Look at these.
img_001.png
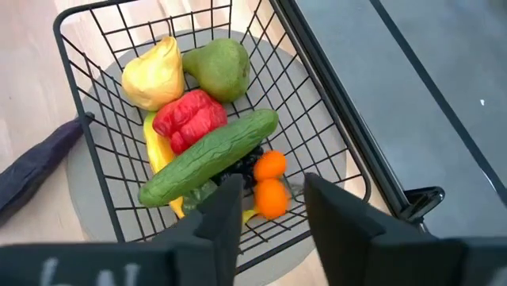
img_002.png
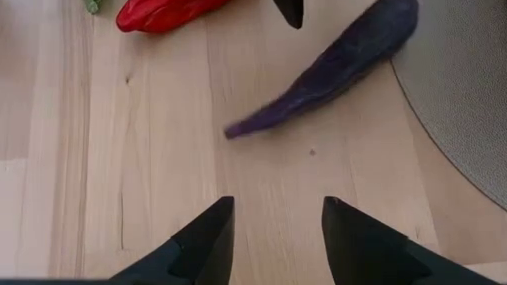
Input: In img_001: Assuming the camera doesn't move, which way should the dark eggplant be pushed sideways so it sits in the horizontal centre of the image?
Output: right
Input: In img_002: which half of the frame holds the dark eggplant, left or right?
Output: right
